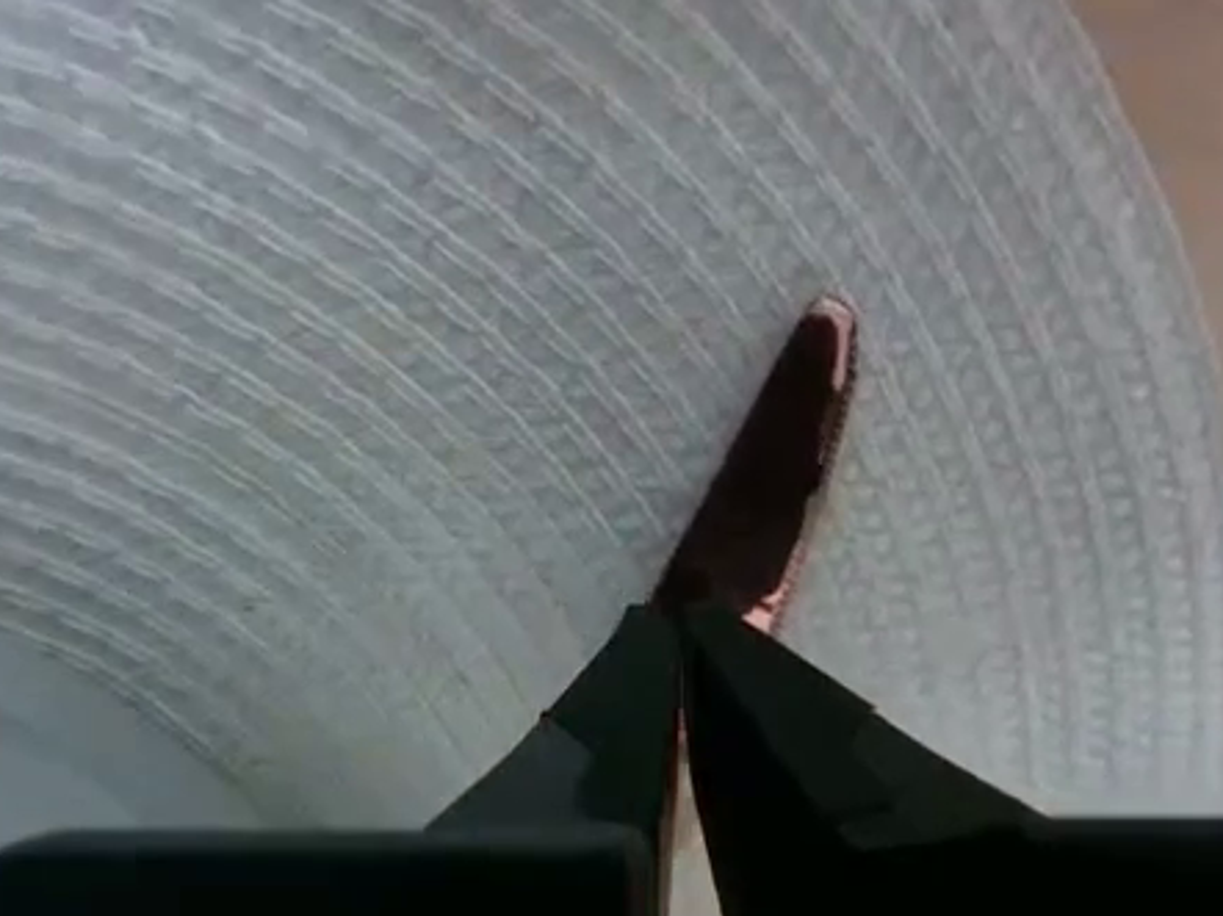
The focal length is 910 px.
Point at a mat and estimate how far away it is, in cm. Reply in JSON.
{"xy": [294, 333], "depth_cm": 10.2}
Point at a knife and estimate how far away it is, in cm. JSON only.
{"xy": [776, 471], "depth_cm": 10.8}
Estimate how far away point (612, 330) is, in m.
0.10
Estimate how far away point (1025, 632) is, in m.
0.12
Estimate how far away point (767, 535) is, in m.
0.11
